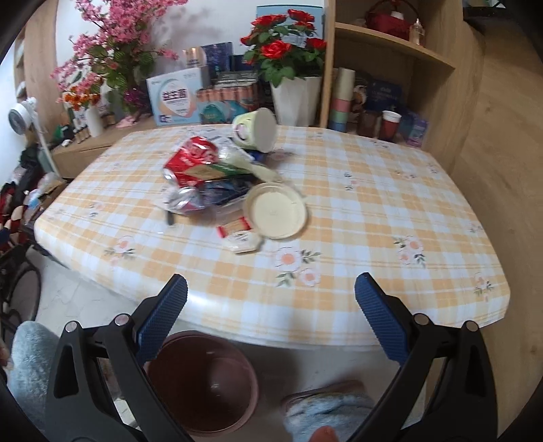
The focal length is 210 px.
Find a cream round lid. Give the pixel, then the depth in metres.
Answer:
(276, 210), 0.330 metres

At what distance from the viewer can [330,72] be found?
1.560 ft

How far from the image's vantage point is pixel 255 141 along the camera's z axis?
13.85 inches

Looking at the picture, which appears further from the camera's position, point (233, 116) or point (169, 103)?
point (169, 103)

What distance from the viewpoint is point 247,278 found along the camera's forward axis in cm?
25.4

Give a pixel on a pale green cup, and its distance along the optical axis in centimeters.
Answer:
[256,129], 34.5 centimeters

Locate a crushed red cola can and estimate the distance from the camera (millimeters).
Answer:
[190,161], 345 millimeters

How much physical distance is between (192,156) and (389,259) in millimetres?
365

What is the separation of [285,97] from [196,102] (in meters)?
0.36

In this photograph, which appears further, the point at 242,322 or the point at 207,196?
the point at 207,196

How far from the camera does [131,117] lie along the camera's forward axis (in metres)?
0.91

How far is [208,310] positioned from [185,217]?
16.8cm

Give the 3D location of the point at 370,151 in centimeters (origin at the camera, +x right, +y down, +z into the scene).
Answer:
(27.2, -18.3, 51.4)

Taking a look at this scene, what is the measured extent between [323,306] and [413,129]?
2.437 ft

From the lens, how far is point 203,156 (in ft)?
1.08

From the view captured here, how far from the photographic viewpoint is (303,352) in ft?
1.93

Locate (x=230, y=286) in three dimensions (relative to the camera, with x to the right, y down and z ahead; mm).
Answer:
(-51, 85, 245)

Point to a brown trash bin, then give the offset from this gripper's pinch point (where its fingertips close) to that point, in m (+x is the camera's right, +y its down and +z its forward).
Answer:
(204, 377), offset (-0.215, 0.467, 0.361)

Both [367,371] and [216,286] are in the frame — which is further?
[367,371]

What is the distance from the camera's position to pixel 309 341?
0.676 ft

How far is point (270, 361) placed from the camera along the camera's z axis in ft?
1.86
